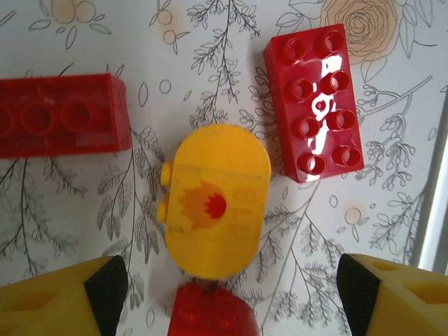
Is the spot at pixel <274, 94> out past 0.2 meters from the camera? (yes/no) Answer: no
Give an estimate of the distance between the red stub at <212, 315> and the long red brick at <59, 116>. Answer in metres. Answer: 0.109 meters
Give an estimate of the distance between the spot at pixel <109, 41> and the yellow disc at <214, 200>. Answer in metres. Answer: 0.090 meters
The red stub at <212, 315> — depth in metres? Answer: 0.124 meters
In this picture, how far from the camera is the yellow disc at <214, 200> in metres? Answer: 0.107 meters
Need the closer of the spot at pixel <31, 296> and the spot at pixel <302, 44> to the camera. Answer: the spot at pixel <31, 296>
What distance is the long red brick at <59, 116> from the camera at in metres? Answer: 0.110 meters
Assess if the spot at pixel <193, 170> is at a larger distance from the camera than the spot at pixel <109, 41>. (yes/no) Answer: no
